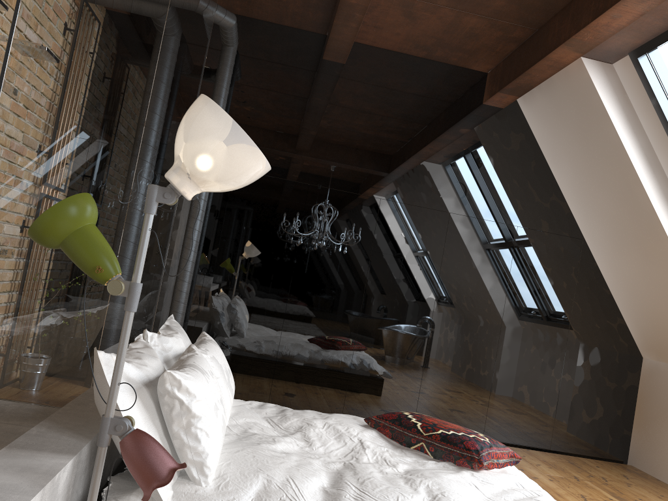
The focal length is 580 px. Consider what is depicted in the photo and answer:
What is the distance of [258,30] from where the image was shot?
5150mm

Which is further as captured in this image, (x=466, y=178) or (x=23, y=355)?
(x=466, y=178)

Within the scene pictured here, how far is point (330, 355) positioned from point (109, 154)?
325 cm

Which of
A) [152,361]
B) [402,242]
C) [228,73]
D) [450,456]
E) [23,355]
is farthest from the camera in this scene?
[402,242]

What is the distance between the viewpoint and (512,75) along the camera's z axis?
15.7 ft

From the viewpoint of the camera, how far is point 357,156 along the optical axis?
5224 mm

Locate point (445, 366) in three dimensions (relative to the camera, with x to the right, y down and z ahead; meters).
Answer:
(1.01, 1.06, 5.26)

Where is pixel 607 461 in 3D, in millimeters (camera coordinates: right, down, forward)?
(2568, 1980, 5429)

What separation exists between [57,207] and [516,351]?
472cm

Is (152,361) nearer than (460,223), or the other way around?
(152,361)

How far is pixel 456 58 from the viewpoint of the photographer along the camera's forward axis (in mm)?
5214

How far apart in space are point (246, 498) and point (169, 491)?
26 centimetres

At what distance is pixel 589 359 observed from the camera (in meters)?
5.44

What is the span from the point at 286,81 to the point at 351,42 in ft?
2.39

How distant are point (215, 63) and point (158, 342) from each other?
10.2ft

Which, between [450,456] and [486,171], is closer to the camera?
[450,456]

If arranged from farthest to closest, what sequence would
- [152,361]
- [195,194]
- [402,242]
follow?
[402,242]
[152,361]
[195,194]

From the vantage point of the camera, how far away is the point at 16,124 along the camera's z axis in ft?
4.73

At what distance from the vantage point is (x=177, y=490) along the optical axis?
192 centimetres

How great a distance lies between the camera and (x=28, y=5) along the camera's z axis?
4.55ft

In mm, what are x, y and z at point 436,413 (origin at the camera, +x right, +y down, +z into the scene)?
(924, 1473, 5235)

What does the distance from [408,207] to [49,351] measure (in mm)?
3737

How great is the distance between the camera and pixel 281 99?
515 cm
